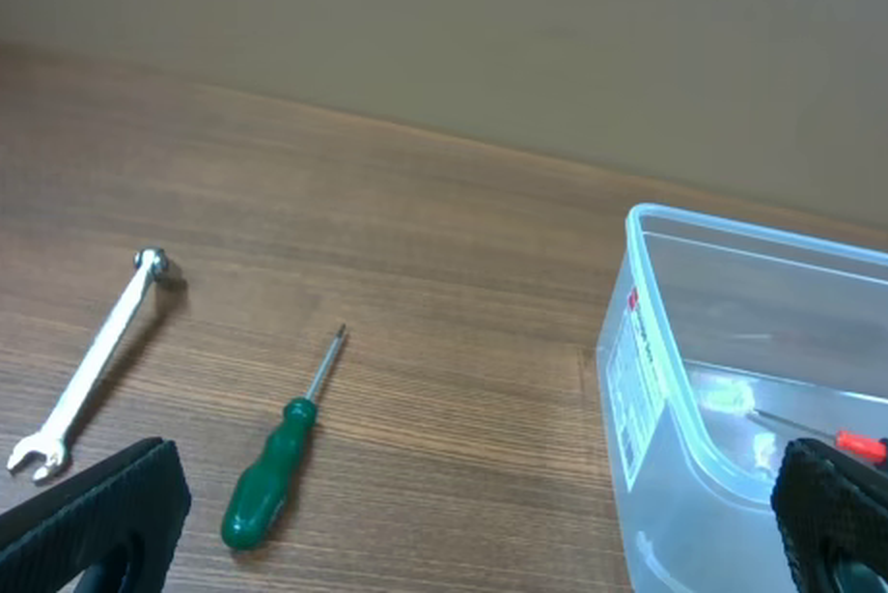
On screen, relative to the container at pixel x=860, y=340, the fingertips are lower.
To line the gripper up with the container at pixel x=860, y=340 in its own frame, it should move 9 in to the right and 6 in down.
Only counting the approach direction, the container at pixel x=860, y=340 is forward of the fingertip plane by 10 in.
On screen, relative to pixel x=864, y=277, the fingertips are lower.
